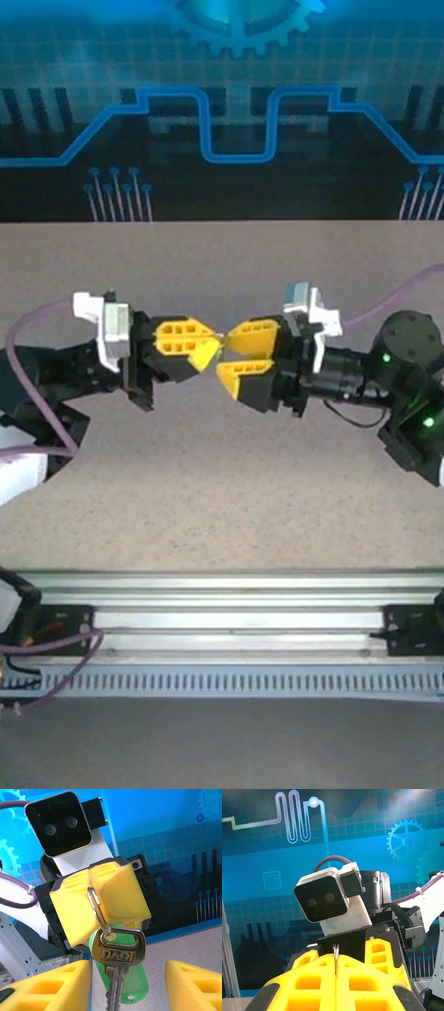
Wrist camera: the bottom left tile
Looking through the camera, the surface at (163, 887) is about 71.5 cm away.
The z-distance from the camera to the surface at (221, 975) is 6.8 cm.
Measured from the camera, the surface at (200, 830) is 65.4 cm away.
For the surface at (93, 925) versus the surface at (153, 882), closer to the camera is the surface at (93, 925).
The surface at (66, 864) appears at a camera distance of 17.0 cm.
From the viewpoint of this photo, the surface at (42, 830) is 15.0 cm away.
The distance separating the surface at (153, 882) and the surface at (42, 830) is roughly 10.2 cm.
